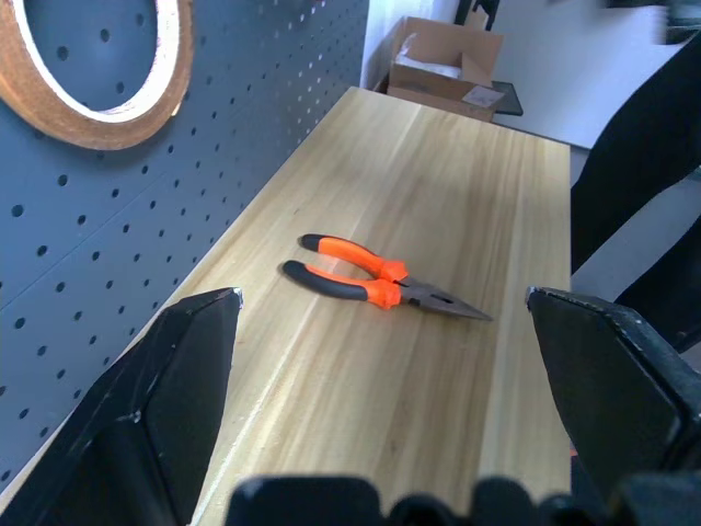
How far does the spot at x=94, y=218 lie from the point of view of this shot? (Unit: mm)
~216 mm
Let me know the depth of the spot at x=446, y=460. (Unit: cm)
~25.6 cm
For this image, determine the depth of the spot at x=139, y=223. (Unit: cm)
~24.8 cm
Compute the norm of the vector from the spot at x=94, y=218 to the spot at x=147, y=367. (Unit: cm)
~18.2 cm
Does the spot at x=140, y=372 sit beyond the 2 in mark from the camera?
yes
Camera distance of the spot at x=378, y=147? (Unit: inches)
~18.7 in
